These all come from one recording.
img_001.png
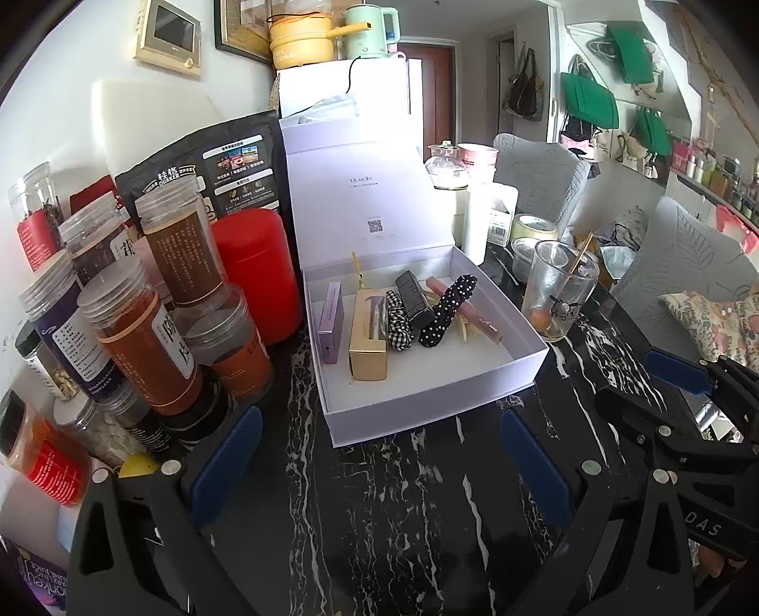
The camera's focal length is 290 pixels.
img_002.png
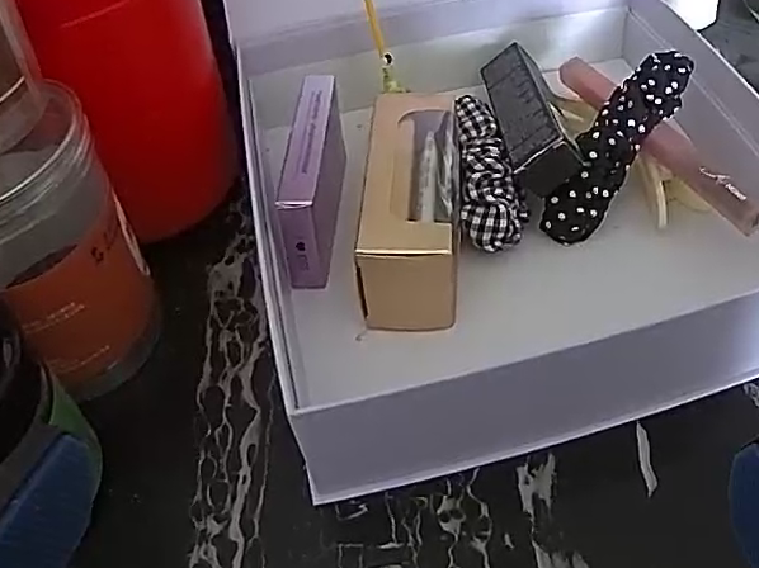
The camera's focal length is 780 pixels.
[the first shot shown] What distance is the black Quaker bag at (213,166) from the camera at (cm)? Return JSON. {"estimate_cm": 29.2}
